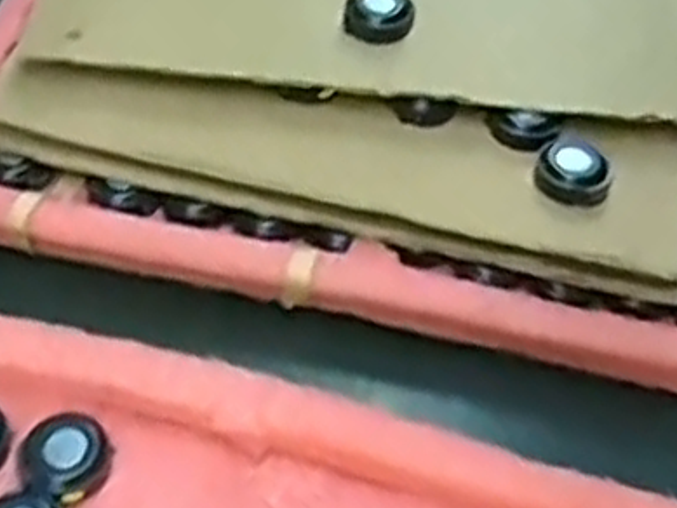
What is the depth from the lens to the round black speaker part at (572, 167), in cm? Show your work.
Opposite edges: (533, 172), (610, 172)
Actual span parallel to the image plane: about 3.1 cm
Apparent span = 610 - 533 = 77 px
Focal length: about 1110 px
Distance = focal length * actual span / apparent span = 1110 * 3.1 / 77 = 44.7 cm
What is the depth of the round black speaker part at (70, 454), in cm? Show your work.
Opposite edges: (65, 412), (65, 506)
Actual span parallel to the image plane: about 3.2 cm
Apparent span = 506 - 412 = 94 px
Distance = focal length * actual span / apparent span = 1110 * 3.2 / 94 = 37.8 cm
